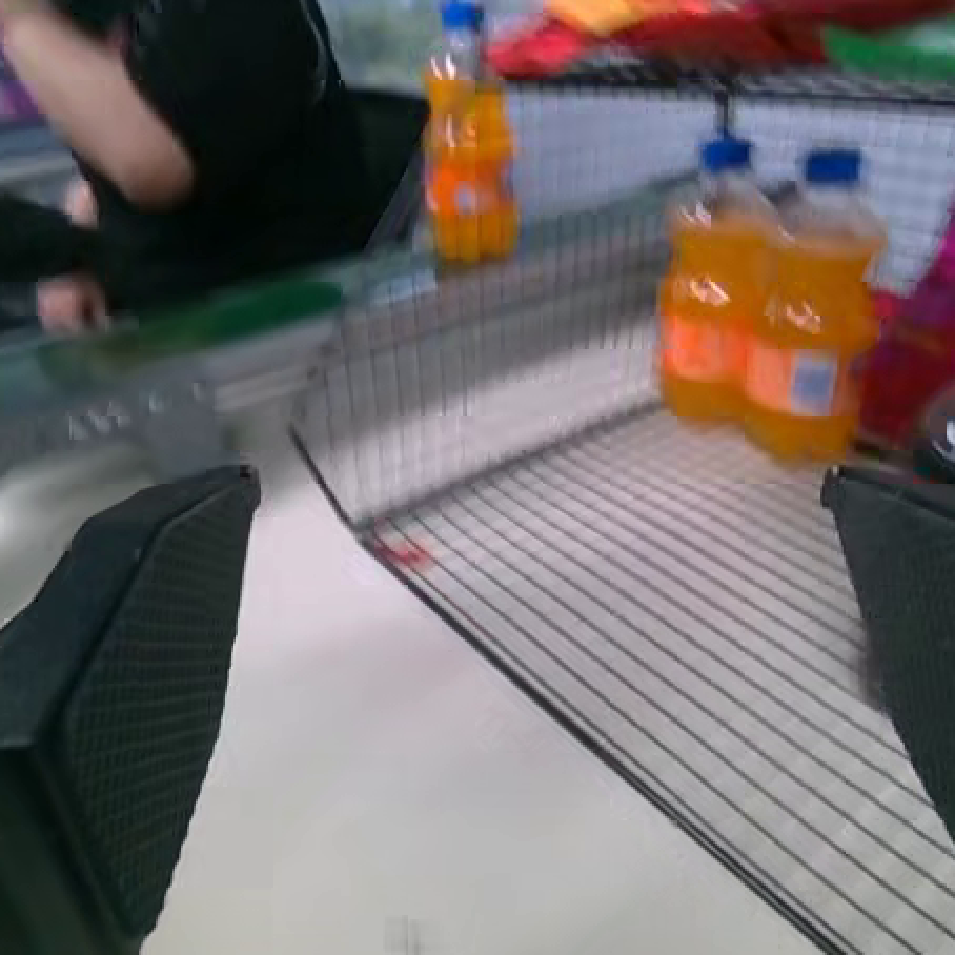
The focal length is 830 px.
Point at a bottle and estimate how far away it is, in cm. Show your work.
Location: (724, 224)
Edge pixels: (696, 419), (736, 140)
Apparent size = sqrt((736 - 696)^2 + (419 - 140)^2) = 282 px
True size ≈ 15.4 cm
Depth = focal length * true size / apparent size = 830 * 15.4 / 282 = 45.3 cm
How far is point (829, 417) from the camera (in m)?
0.427
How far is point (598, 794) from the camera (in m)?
0.279
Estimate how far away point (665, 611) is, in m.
0.357
